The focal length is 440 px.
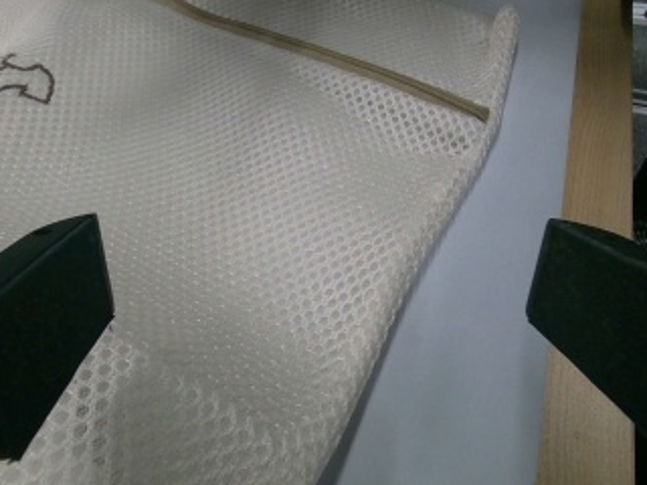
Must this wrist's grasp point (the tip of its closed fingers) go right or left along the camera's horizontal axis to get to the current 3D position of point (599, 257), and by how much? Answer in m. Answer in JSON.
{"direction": "right", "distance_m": 0.047}

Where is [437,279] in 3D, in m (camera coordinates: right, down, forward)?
(0.039, 0.013, 0.157)

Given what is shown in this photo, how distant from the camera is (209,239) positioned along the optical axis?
0.509 ft

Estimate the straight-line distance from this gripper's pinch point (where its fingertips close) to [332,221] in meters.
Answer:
0.051

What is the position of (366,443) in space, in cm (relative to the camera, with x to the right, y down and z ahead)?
(1.2, 5.7, 12.5)

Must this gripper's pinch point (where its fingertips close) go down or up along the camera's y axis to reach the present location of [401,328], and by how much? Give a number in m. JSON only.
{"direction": "down", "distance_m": 0.026}

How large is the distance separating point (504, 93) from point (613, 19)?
131 mm

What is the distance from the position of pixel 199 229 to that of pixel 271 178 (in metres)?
0.035

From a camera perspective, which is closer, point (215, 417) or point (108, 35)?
point (215, 417)

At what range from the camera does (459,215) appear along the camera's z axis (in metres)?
0.173

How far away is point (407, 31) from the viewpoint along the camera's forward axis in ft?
0.735

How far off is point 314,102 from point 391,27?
69mm

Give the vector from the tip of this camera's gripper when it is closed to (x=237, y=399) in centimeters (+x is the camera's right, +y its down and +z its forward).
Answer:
(-2.4, 4.0, 0.4)

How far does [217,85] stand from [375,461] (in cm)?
16.6

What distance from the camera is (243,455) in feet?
0.347

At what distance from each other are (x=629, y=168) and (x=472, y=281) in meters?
0.116

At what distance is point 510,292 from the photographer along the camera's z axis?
15.6 cm

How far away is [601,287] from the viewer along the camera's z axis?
80mm

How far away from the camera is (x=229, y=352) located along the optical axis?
12.7cm

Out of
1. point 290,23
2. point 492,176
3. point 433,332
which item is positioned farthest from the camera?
point 290,23

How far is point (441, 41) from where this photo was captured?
0.725ft

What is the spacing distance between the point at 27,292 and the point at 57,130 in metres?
0.139

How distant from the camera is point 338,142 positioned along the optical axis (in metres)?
0.183

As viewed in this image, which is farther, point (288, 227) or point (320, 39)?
point (320, 39)

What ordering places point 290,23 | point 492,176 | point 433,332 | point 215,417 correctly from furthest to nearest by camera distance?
point 290,23, point 492,176, point 433,332, point 215,417

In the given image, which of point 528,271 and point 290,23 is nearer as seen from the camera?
point 528,271

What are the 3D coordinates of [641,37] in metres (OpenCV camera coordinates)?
(0.972, -0.630, 1.418)
